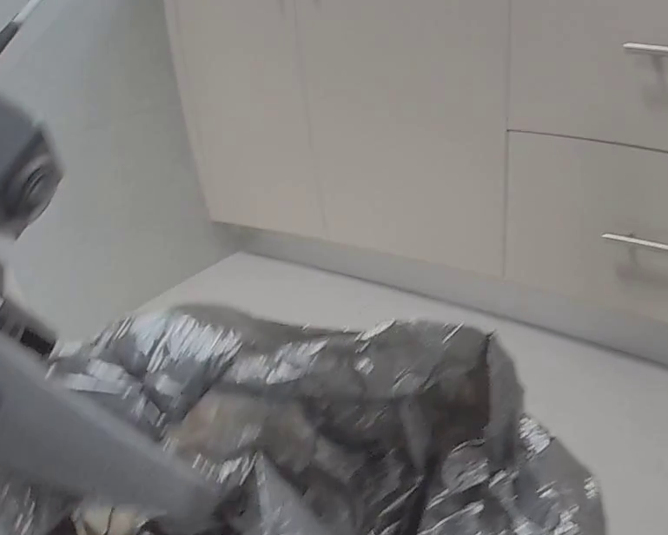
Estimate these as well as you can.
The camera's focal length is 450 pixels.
more distant: the point at [376, 50] or the point at [405, 284]: The point at [405, 284].
the point at [659, 99] / the point at [594, 366] distance: 0.39 m.
front-most of the point at [231, 76], the point at [665, 26]: The point at [665, 26].
the point at [501, 258] z-depth: 0.64 m.
Euclidean the point at [501, 258]–the point at [231, 76]: 0.63 m.
deeper object, the point at [594, 366] vs the point at [659, 99]: The point at [594, 366].
